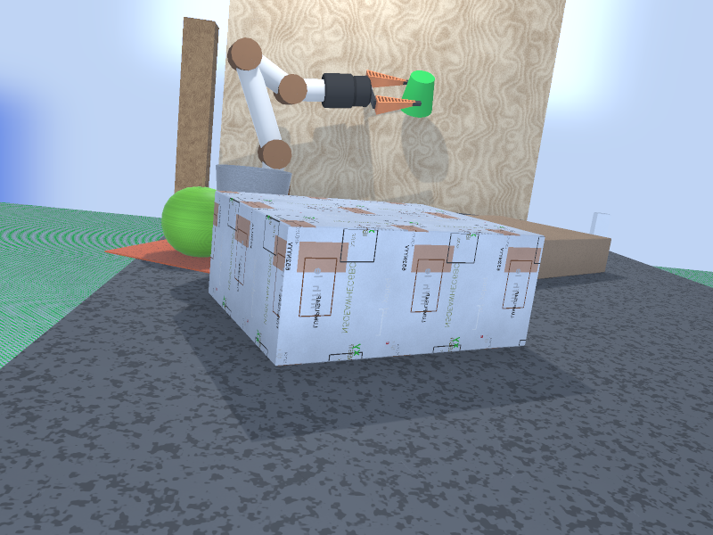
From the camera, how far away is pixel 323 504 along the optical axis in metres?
0.22

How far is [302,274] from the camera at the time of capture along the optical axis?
33.9cm

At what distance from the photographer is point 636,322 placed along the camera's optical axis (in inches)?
21.83

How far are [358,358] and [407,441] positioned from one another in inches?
4.02

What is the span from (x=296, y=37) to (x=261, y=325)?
3.499ft

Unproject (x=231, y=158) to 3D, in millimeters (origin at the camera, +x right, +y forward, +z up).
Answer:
(-283, 1323, 247)

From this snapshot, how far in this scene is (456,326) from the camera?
40.4cm

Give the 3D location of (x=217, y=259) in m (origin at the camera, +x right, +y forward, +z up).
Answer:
(-0.108, 0.455, 0.006)

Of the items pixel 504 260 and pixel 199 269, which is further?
pixel 199 269

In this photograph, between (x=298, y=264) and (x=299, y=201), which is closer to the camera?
(x=298, y=264)

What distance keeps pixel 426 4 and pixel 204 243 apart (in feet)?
3.17

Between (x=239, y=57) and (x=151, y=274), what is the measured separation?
716 mm

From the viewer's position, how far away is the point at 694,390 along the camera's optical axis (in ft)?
1.28

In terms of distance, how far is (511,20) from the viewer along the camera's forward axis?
1.33 metres

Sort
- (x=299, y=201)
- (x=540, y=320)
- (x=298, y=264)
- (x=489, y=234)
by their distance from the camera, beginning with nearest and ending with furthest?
1. (x=298, y=264)
2. (x=489, y=234)
3. (x=299, y=201)
4. (x=540, y=320)

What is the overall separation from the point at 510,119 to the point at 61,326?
3.973ft

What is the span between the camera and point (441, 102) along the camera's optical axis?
134.9cm

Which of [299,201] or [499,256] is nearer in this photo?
[499,256]

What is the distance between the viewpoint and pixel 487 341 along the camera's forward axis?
42.1 cm

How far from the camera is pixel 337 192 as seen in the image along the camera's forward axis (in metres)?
1.37

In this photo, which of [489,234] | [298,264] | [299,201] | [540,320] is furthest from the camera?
[540,320]

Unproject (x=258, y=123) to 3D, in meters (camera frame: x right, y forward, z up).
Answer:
(-0.196, 1.163, 0.287)

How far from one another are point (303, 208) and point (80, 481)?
0.789ft
